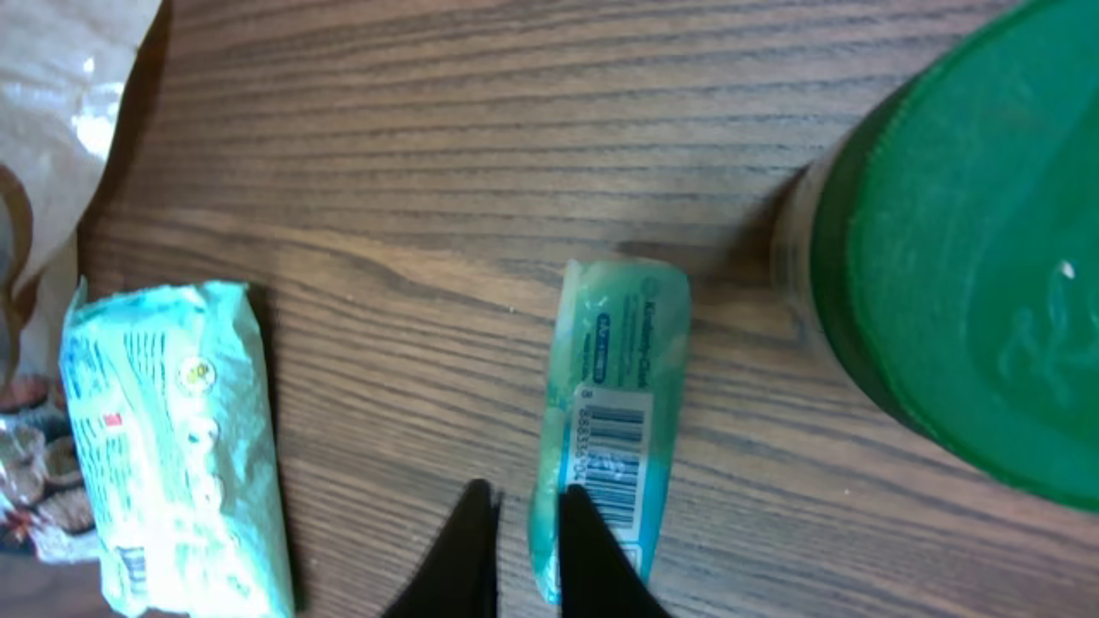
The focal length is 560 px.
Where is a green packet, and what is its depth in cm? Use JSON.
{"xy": [624, 315], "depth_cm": 11.3}
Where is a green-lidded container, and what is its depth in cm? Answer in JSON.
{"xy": [936, 246], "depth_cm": 6.9}
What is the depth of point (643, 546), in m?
0.116
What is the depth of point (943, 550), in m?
0.145
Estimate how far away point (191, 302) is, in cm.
17.7
